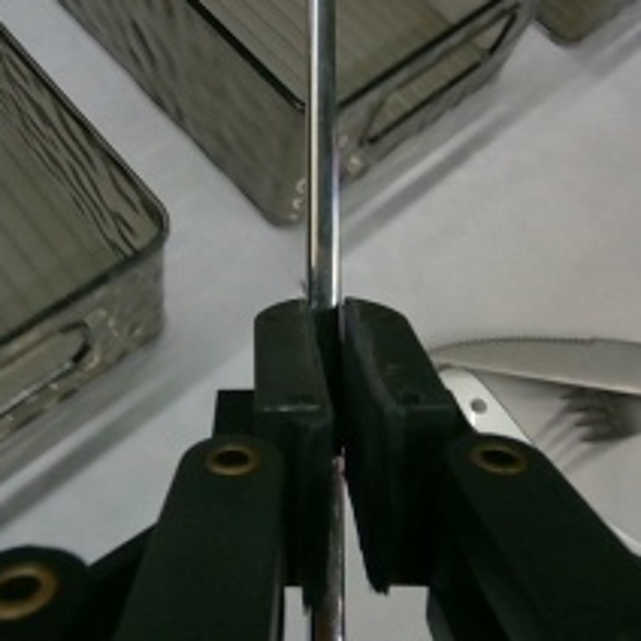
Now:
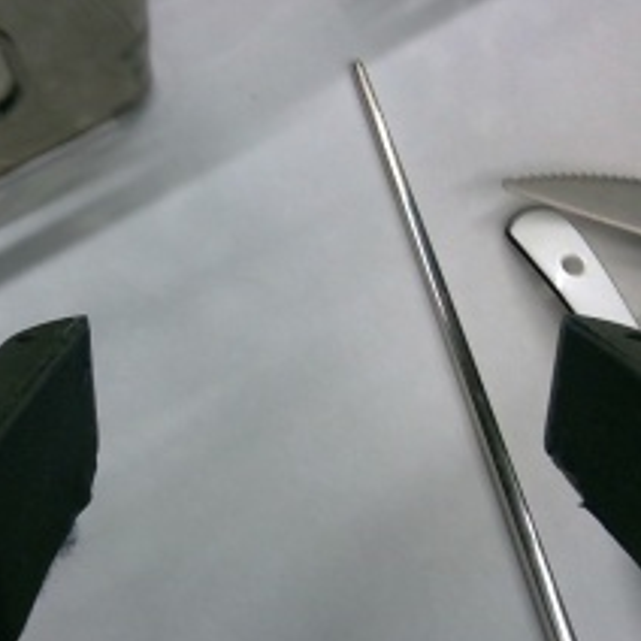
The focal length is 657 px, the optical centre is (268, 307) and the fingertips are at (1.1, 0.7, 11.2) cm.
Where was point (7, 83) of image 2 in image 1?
[79, 345]
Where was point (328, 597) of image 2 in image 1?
out of view
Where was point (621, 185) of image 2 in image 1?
[503, 343]
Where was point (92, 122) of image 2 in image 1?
[129, 351]
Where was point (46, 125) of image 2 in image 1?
[101, 361]
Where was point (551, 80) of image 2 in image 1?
[444, 272]
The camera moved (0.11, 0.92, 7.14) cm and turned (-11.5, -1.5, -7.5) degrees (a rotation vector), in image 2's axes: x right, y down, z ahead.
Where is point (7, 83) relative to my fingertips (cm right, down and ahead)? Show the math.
Match in image 1: (79, 345)
Lens distortion: small
Corrected for the turn = (79, 345) rotated by (11.5, 1.5, 7.5) degrees = (101, 189)
Shift in y = 189 − 83 = 106 px
Pixels from centre = 189 − 307 = -118 px
Depth = (focal length × move down − pixels from centre × move ahead) / shift = (657 × 0.92 − (-118) × 7.14) / 106 = (604.44 − (-842.52)) / 106 = 1446.96 / 106 = 13.7 cm
Right of the camera = (x − centre x) × depth / focal length = (7 − 268) × 13.7 / 657 = -5.4 cm
Down from the camera = (y − centre y) × depth / focal length = (83 − 307) × 13.7 / 657 = -4.7 cm
Offset = (right, down, depth) − fingertips = (-5.4, -4.7, 13.7) − (1.1, 0.7, 11.2) = (-6.5, -5.4, 2.5) cm
Is that point where the fingertips would close? no
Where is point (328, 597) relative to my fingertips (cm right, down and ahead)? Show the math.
Match in image 1: out of view, so can't triangulate
Estimated depth ≈ 16.0 cm
Right of the camera = (x − centre x) × depth / focal length = (328 − 268) × 16.0 / 657 = 1.5 cm
Down from the camera = (y − centre y) × depth / focal length = (597 − 307) × 16.0 / 657 = 7.1 cm
Offset = (right, down, depth) − fingertips = (1.5, 7.1, 16.0) − (1.1, 0.7, 11.2) = (0.4, 6.4, 4.8) cm
Is that point where the fingertips would close? no
